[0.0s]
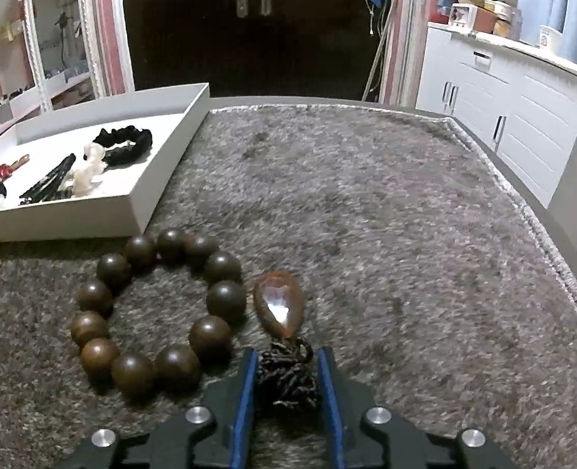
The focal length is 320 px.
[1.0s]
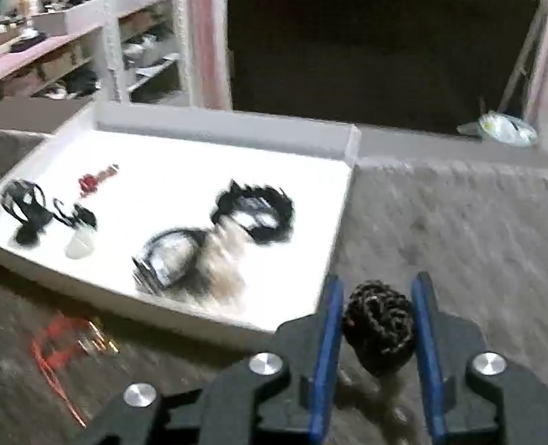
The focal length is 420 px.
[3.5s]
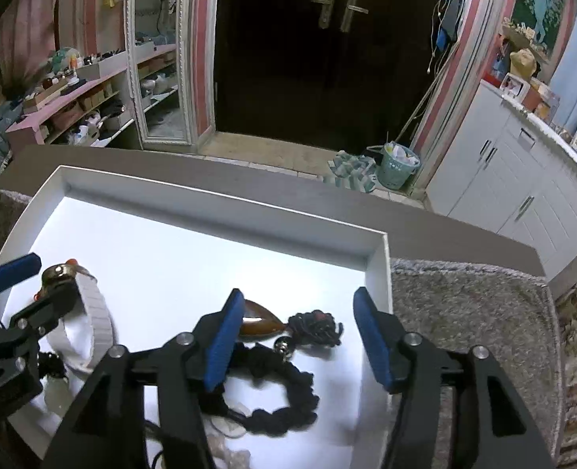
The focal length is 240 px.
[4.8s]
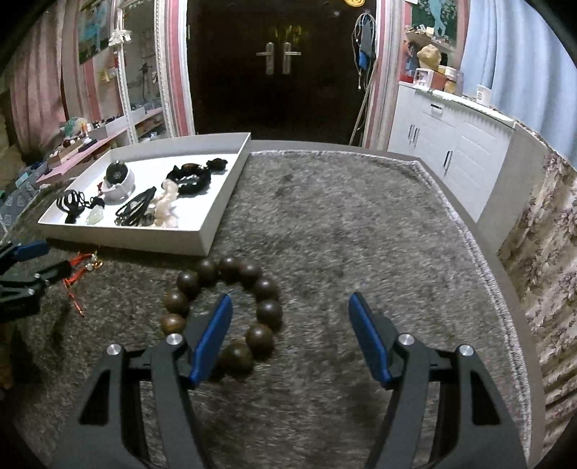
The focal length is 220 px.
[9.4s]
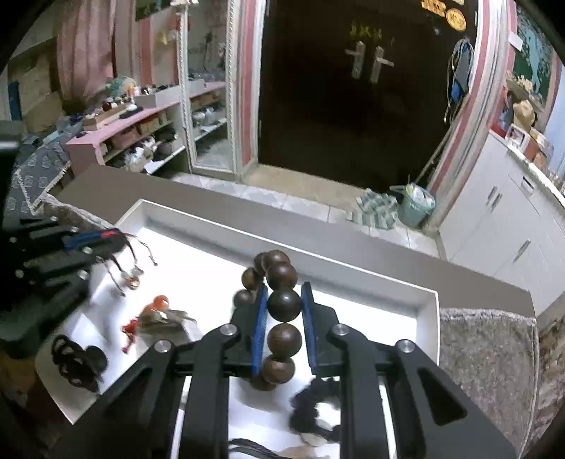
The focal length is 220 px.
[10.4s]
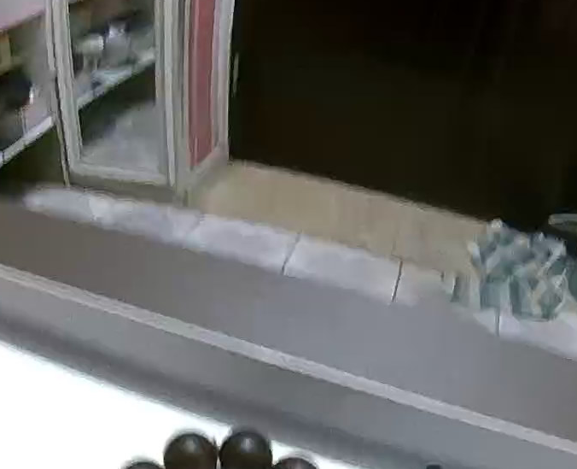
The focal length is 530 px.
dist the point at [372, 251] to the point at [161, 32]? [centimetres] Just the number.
87.9
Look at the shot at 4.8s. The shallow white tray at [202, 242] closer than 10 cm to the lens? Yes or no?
No
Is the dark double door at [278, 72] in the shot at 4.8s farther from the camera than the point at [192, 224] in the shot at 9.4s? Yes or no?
Yes
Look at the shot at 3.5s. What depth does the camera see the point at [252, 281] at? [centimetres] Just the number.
17.2
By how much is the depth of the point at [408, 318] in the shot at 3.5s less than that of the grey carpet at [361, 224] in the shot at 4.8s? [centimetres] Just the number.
6.4
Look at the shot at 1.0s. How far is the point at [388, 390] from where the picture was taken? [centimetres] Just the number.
22.4
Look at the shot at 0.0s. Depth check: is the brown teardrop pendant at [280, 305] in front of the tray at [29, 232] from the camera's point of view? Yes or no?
Yes
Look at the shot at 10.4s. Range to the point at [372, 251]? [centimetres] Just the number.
154.5
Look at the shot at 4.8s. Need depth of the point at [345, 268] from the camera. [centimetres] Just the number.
18.8
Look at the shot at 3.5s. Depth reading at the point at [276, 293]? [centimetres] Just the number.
17.0
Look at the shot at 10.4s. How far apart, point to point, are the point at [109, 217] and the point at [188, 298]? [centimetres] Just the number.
143.5
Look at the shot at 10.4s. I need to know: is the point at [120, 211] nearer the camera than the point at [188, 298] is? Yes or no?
No
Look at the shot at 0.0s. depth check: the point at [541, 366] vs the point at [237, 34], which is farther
point at [237, 34]
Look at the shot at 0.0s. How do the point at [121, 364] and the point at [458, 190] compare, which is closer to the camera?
point at [121, 364]
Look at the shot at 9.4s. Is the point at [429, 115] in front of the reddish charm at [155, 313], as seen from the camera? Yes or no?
No
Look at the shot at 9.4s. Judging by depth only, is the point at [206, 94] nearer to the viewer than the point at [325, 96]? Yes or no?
No
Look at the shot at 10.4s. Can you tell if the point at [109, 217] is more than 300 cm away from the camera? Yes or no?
No
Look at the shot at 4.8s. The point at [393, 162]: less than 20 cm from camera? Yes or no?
No
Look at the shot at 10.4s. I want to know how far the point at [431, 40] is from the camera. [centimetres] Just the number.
145.5
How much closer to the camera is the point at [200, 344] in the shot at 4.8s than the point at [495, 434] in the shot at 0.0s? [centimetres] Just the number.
2.3
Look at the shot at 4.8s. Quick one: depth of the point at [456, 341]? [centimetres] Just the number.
13.0
